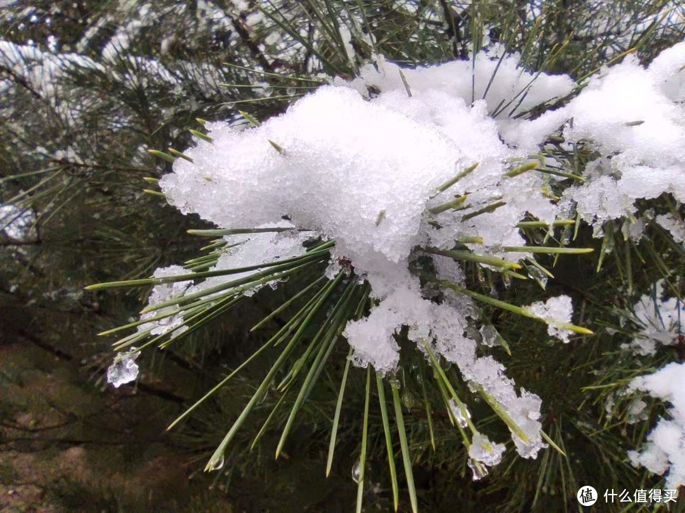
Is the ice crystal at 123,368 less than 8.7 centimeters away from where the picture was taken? No.
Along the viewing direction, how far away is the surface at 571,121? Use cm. Approx. 21.0 centimeters.
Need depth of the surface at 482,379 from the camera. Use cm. Approx. 16.9 centimeters.
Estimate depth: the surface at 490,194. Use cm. Approx. 16.5 centimeters.
